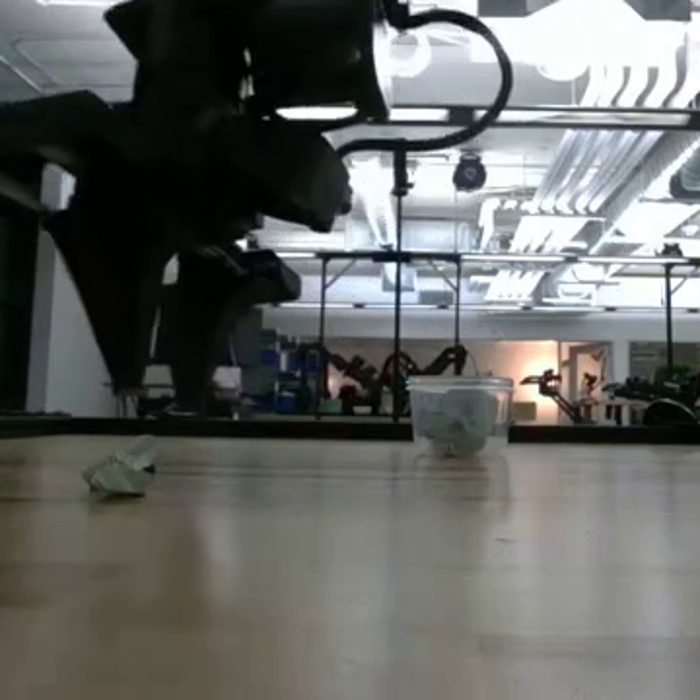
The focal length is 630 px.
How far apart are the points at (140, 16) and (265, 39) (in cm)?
7.5
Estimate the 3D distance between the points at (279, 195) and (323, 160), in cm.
2.8
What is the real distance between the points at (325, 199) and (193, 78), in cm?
9.0
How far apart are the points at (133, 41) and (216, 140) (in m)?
0.116
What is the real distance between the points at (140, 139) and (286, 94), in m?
0.106
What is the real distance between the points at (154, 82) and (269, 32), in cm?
6.1
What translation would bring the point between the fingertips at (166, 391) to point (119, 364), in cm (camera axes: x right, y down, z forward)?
-0.9, -1.3, -2.6
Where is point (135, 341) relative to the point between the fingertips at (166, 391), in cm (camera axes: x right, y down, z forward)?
-0.2, -2.3, -2.8
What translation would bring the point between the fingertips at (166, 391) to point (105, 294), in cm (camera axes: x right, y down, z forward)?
-1.6, -4.3, -2.5
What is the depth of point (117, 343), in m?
0.272
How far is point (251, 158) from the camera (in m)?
0.291
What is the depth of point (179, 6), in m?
0.322
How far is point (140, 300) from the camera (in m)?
0.269
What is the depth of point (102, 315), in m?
0.273
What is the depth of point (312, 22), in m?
0.311
